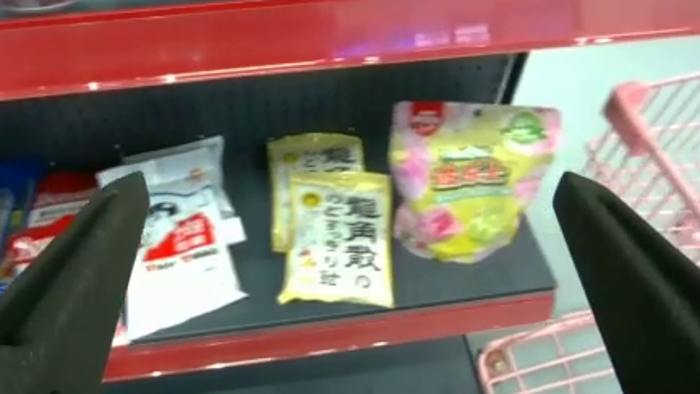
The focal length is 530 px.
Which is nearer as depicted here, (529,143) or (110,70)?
(110,70)

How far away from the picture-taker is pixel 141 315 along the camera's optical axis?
1.971 feet

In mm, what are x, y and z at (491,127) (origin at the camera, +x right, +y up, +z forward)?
(149, 73, 581)

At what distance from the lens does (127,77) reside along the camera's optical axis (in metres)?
0.289

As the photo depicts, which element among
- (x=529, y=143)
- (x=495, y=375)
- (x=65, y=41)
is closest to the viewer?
(x=65, y=41)

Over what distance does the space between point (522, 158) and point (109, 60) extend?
437 millimetres

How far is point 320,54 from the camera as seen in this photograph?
1.010ft

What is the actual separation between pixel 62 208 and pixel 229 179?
222 millimetres

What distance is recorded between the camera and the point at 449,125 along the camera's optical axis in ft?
1.912

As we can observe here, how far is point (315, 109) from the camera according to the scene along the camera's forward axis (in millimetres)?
766

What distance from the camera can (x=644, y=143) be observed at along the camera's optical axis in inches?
21.38

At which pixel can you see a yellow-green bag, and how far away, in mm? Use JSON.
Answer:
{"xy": [472, 179], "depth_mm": 603}

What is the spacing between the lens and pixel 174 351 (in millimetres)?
602

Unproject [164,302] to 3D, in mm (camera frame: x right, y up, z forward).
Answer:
(-217, -124, 606)

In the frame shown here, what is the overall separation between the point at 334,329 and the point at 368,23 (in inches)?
16.29

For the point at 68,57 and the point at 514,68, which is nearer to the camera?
the point at 68,57

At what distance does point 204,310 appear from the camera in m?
0.610

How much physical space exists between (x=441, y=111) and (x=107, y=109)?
0.441m
